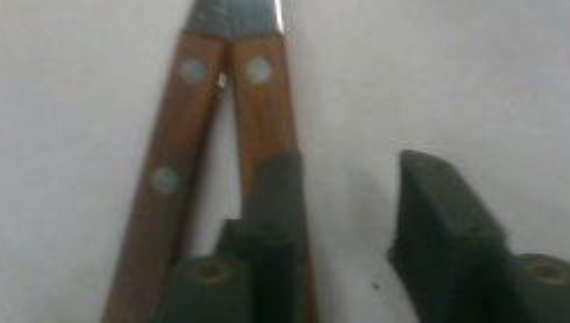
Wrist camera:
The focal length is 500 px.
**Pick the farther one: the spot at pixel <326, 102> or the spot at pixel <409, 155>.
A: the spot at pixel <409, 155>
B: the spot at pixel <326, 102>**
B

**Could you work out the distance between the spot at pixel <248, 289> and the spot at pixel <552, 317>?
A: 38 mm
B: 19 mm**
A

**How far back from the lens is the spot at pixel <351, 284>?
A: 49 mm
B: 125 mm
C: 30 mm
D: 78 mm**
B

**Report the depth value at the spot at pixel <552, 317>.
A: 87 mm
B: 59 mm**
B

**distance from camera to the spot at pixel <444, 215>?
A: 76 mm
B: 125 mm**
A

**Camera distance of the spot at pixel <248, 289>?
A: 96 mm
B: 66 mm**
B

